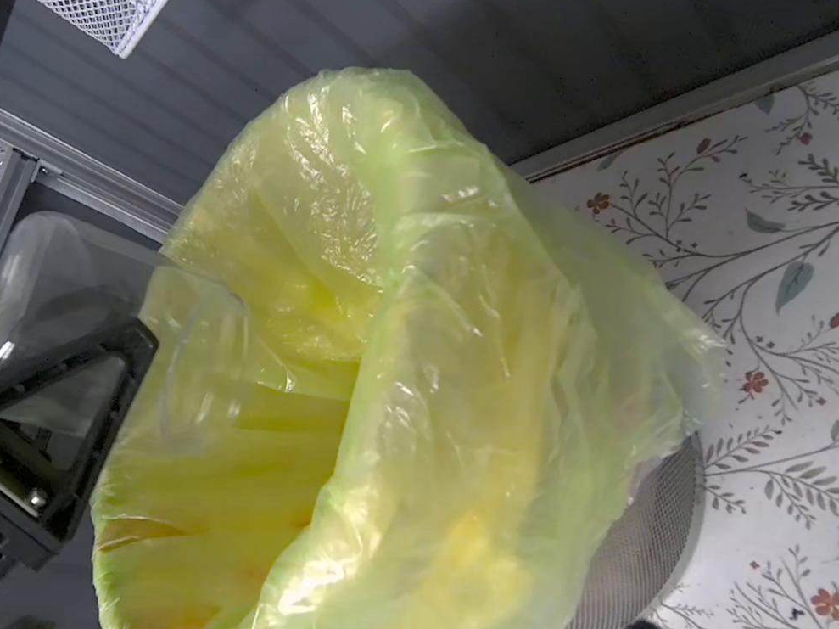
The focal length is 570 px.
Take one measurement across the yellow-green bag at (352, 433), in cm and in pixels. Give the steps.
Physical span ≈ 19.2 cm
Opposite edges: (146, 303), (583, 578)
Apparent span = √((583 - 146)² + (578 - 303)²) = 516 px
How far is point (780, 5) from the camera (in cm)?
37.2
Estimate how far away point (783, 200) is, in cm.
36.6
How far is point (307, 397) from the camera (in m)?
0.395
